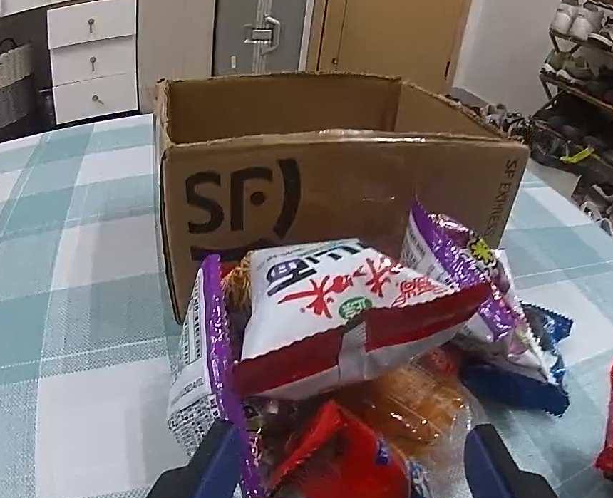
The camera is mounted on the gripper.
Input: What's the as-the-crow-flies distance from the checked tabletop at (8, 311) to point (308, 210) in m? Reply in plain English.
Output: They're about 0.258 m apart.
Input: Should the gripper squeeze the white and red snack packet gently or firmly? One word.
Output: Gently
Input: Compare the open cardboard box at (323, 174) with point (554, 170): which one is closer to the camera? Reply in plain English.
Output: The open cardboard box at (323, 174), by the look of it.
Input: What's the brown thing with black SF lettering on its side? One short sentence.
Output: It's an open cardboard box.
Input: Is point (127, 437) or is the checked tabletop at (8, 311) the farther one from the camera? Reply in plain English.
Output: The more distant is the checked tabletop at (8, 311).
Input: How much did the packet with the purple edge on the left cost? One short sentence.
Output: Can't tell the price from this photo.
